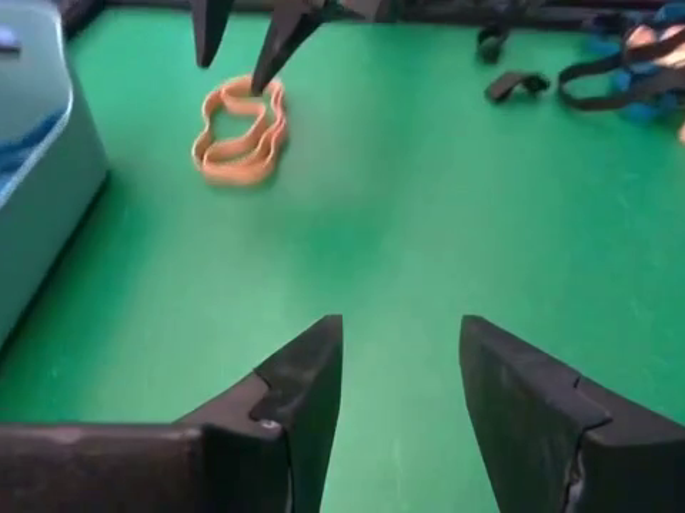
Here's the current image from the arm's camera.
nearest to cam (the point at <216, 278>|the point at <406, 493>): point at <406, 493>
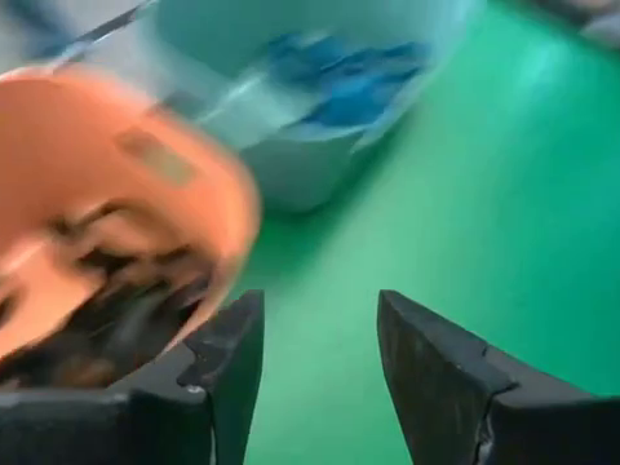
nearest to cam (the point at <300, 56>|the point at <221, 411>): point at <221, 411>
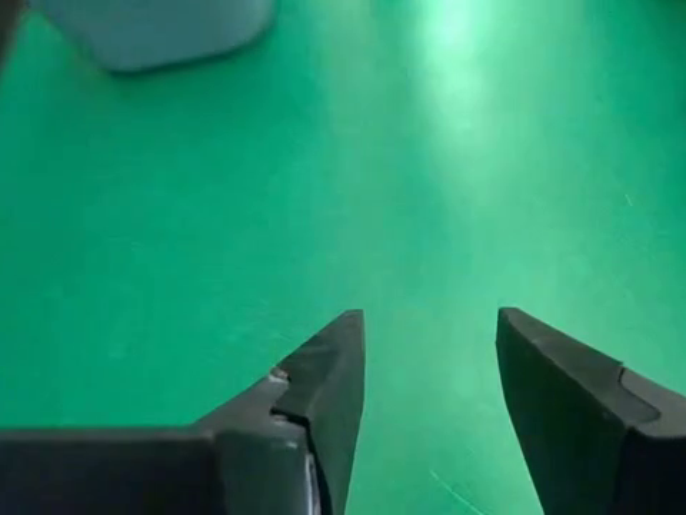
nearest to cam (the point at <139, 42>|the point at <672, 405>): point at <672, 405>
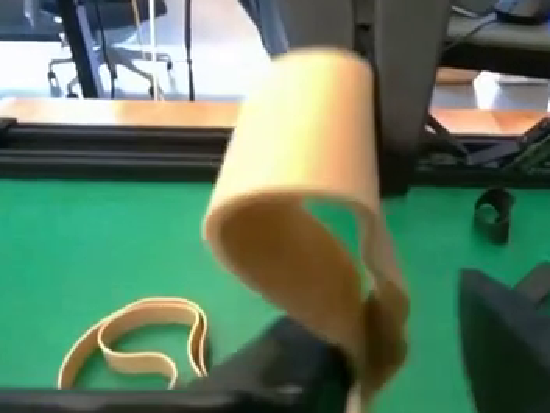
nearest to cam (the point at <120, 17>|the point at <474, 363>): point at <474, 363>
